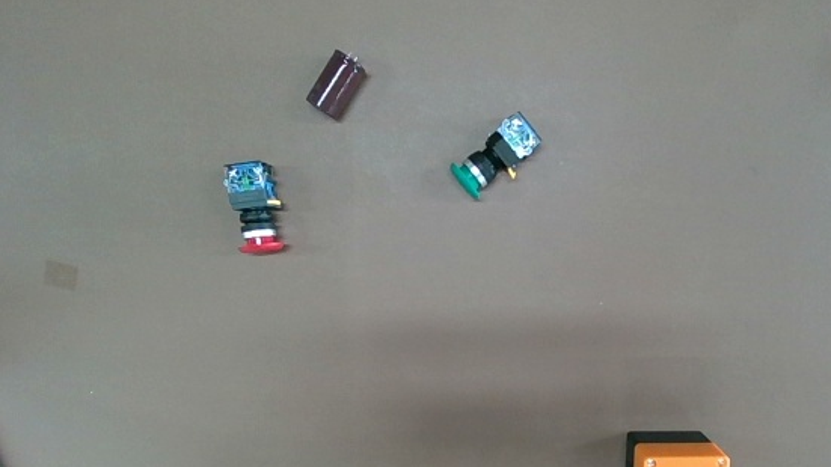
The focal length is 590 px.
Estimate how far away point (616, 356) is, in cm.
56.4
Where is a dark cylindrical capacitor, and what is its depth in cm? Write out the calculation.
Pixel: (343, 74)
Edges: (321, 110), (353, 57)
Span in the image = √((353 - 321)² + (110 - 57)²) = 62 px
Actual span ≈ 5.3 cm
Distance from the camera = focal length × actual span / span in the image = 590 × 5.3 / 62 = 50.4 cm
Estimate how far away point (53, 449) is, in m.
0.57
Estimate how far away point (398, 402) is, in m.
0.57
